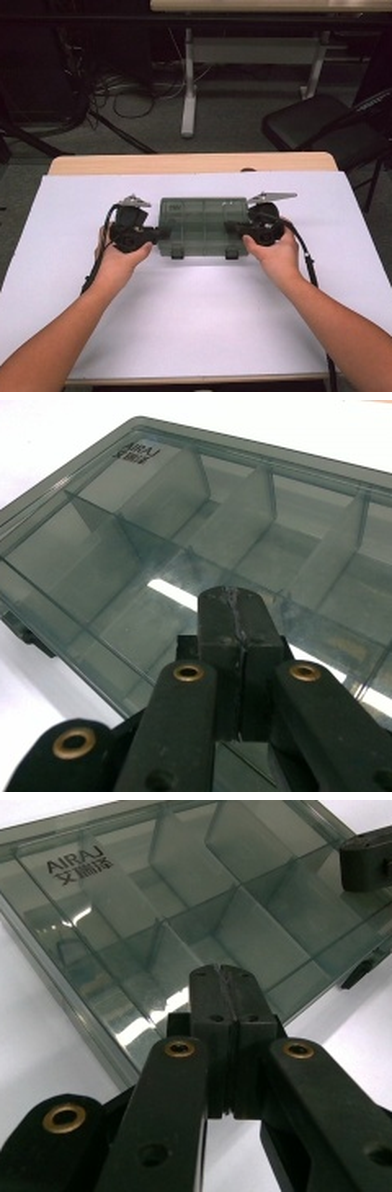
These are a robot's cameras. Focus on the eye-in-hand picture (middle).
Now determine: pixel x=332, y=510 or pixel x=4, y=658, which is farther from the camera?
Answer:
Pixel x=4, y=658.
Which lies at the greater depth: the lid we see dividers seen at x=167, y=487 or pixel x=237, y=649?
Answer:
The lid we see dividers seen at x=167, y=487.
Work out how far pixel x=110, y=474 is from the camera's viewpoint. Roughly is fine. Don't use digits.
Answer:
Eight inches.
